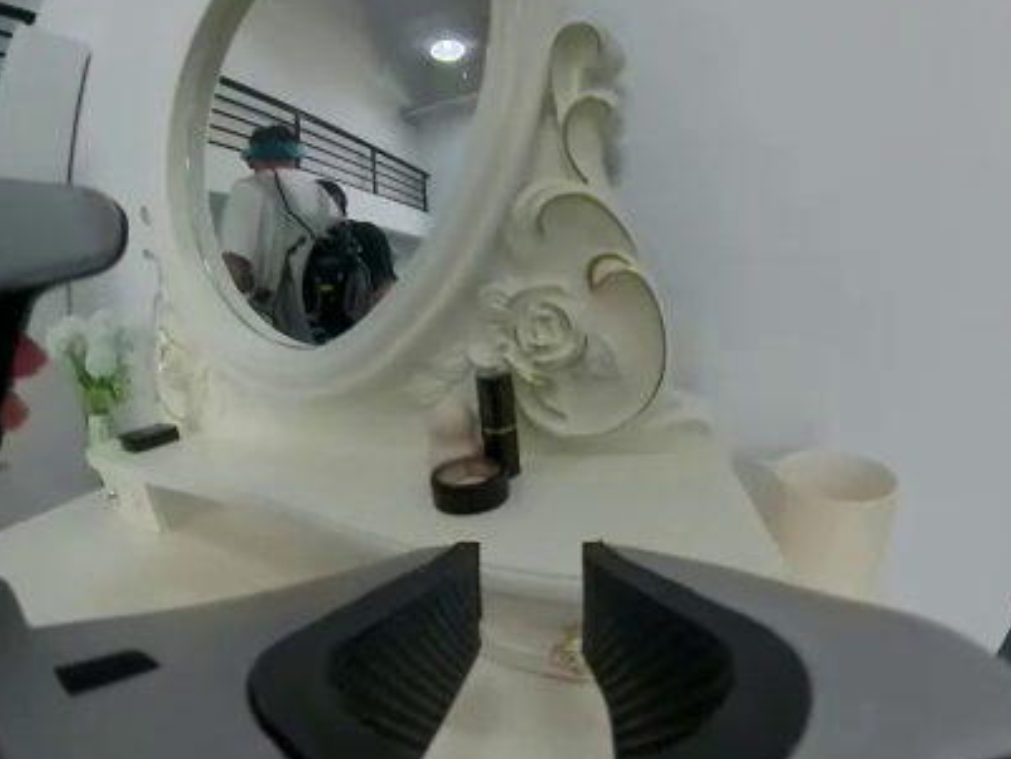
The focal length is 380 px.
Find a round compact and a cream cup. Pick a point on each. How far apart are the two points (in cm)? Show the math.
Round compact: at (467, 482), depth ≈ 21.3 cm
Cream cup: at (833, 508), depth ≈ 16.3 cm
Difference in the image plane ≈ 20.0 cm
Depth difference = 21.3 - 16.3 = 5.0 cm
Total distance = √(difference in the image plane² + depth difference²) = √(20.0² + 5.0²) = 20.6 cm
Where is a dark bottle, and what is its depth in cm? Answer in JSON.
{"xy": [497, 422], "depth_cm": 24.7}
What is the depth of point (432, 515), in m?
0.211
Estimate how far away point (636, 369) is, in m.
0.259
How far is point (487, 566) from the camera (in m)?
0.163
